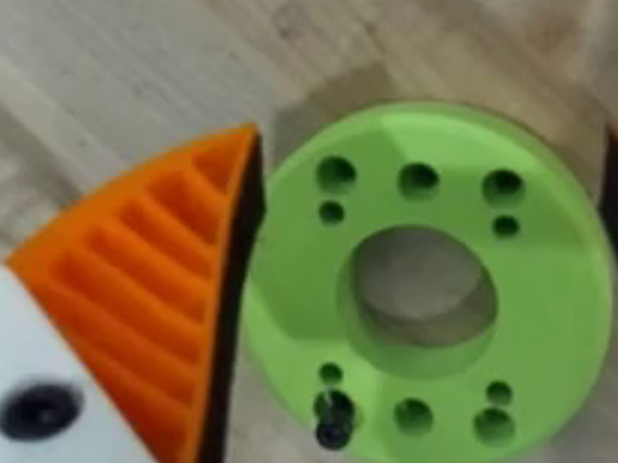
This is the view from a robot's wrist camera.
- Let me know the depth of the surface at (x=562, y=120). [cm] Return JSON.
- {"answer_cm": 25.2}
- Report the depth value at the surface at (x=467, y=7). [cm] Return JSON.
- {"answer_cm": 25.0}
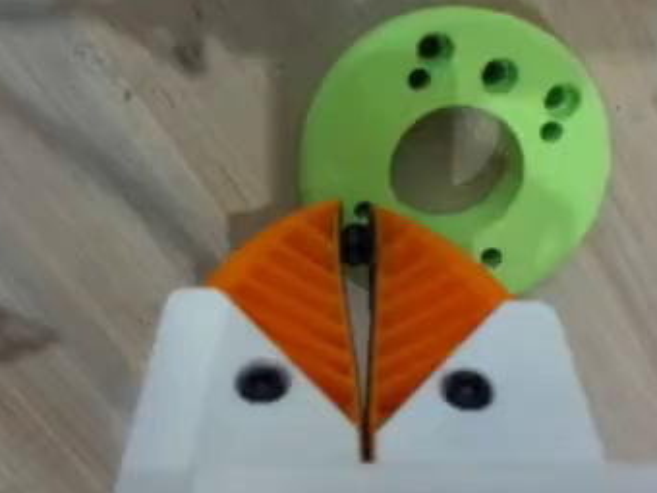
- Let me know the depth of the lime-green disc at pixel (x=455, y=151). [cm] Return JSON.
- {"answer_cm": 21.2}
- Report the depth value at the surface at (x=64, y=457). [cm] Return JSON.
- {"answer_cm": 25.1}
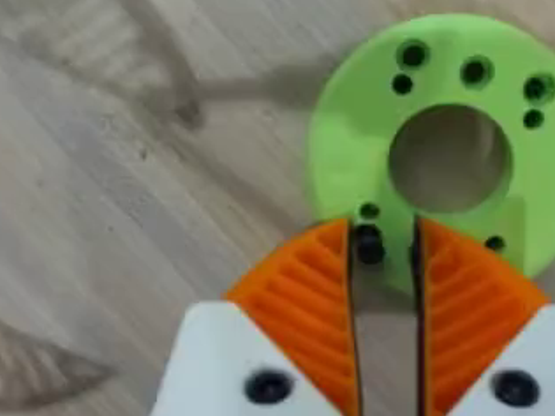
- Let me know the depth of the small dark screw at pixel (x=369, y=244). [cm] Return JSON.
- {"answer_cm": 19.1}
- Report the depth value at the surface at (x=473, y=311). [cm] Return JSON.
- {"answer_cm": 15.4}
